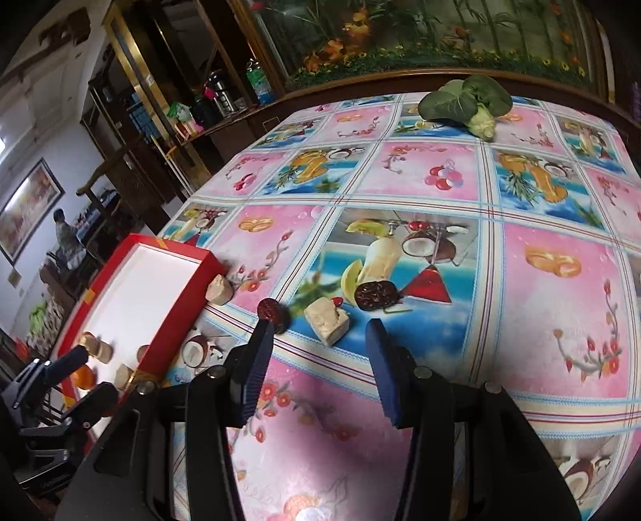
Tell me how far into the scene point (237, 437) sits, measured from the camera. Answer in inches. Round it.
5 inches.
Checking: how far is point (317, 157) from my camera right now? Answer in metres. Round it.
0.34 metres.
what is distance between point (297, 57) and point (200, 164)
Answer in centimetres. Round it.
128 centimetres.
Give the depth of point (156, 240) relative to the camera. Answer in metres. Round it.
0.28 metres.
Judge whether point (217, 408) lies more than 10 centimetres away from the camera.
No.
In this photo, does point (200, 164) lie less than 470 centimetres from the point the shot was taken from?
Yes.
